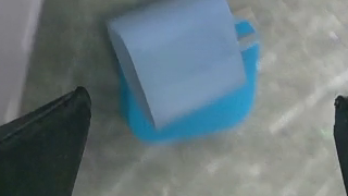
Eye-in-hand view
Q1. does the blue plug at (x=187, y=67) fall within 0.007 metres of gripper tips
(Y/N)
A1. N

